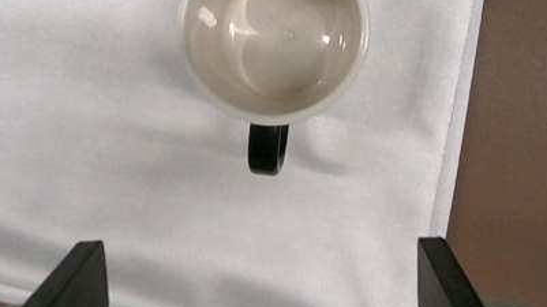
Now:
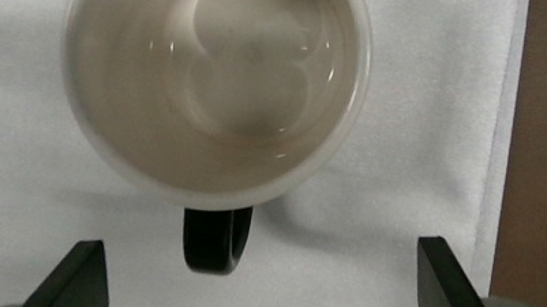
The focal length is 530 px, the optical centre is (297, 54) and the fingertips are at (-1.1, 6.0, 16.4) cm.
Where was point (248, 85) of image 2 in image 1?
[284, 56]
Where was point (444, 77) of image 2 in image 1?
[421, 52]
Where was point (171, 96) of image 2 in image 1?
[230, 62]
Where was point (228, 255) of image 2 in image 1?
[276, 162]
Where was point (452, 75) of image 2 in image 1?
[427, 51]
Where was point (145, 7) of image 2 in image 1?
out of view
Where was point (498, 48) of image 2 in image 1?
[459, 32]
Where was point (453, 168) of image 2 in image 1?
[426, 115]
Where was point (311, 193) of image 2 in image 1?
[327, 134]
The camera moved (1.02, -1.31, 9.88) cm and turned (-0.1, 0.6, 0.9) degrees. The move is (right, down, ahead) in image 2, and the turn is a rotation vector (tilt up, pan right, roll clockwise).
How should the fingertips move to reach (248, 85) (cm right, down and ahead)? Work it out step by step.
In image 1: (284, 56)
Lens distortion: small
Corrected for the turn = (284, 56) rotated by (0.1, -0.6, -0.9) degrees = (278, 55)
Parallax in x = 278 - 248 = 30 px
Pixels from centre = 278 - 297 = -19 px
Depth = (focal length · move right - pixels from centre · move ahead) / parallax = (530 · 1.02 - (-19) · 9.88) / 30 = (540.6 - (-187.72)) / 30 = 728.32 / 30 = 24.3 cm
Right of the camera = (x - centre x) · depth / focal length = (248 - 297) · 24.3 / 530 = -2.2 cm
Down from the camera = (y - centre y) · depth / focal length = (85 - 54) · 24.3 / 530 = 1.4 cm
Offset = (right, down, depth) - fingertips = (-2.2, 1.4, 24.3) - (-1.1, 6.0, 16.4) = (-1.1, -4.6, 7.9) cm
Between the fingers? no
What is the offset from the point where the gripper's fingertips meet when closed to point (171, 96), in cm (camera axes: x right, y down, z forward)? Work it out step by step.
In image 1: (230, 62)
Lens distortion: small
Corrected for the turn = (230, 62) rotated by (0.1, -0.6, -0.9) degrees = (224, 62)
Parallax in x = 224 - 171 = 53 px
Pixels from centre = 224 - 297 = -73 px
Depth = (focal length · move right - pixels from centre · move ahead) / parallax = (530 · 1.02 - (-73) · 9.88) / 53 = (540.6 - (-721.24)) / 53 = 1261.84 / 53 = 23.8 cm
Right of the camera = (x - centre x) · depth / focal length = (171 - 297) · 23.8 / 530 = -5.7 cm
Down from the camera = (y - centre y) · depth / focal length = (96 - 54) · 23.8 / 530 = 1.9 cm
Offset = (right, down, depth) - fingertips = (-5.7, 1.9, 23.8) - (-1.1, 6.0, 16.4) = (-4.6, -4.1, 7.4) cm
Between the fingers? no
